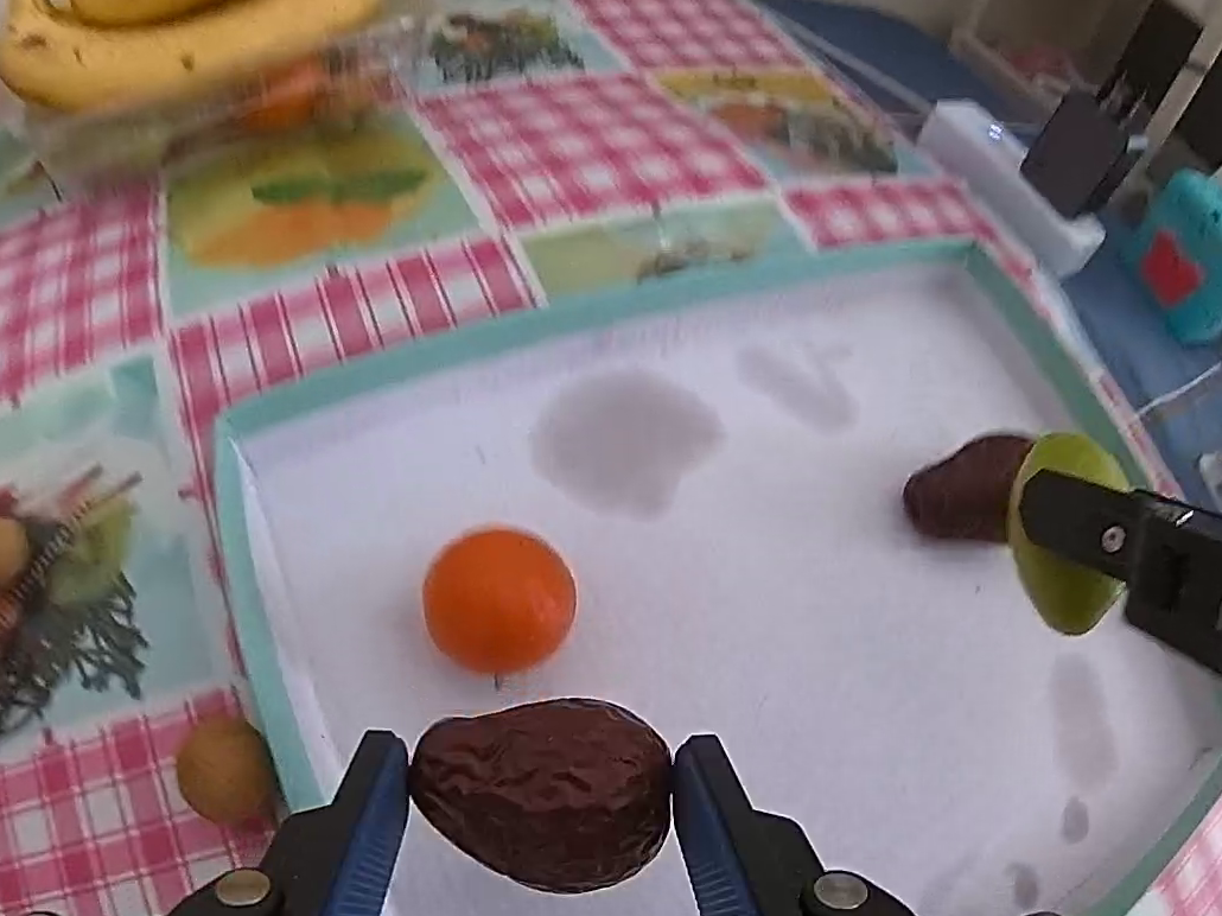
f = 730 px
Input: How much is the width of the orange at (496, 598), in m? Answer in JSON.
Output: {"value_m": 0.035}
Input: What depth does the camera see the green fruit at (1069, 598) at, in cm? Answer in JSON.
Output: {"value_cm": 14.4}
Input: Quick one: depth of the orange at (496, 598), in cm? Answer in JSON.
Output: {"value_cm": 16.1}
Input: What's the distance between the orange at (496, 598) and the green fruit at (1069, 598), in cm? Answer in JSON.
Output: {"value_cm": 14.1}
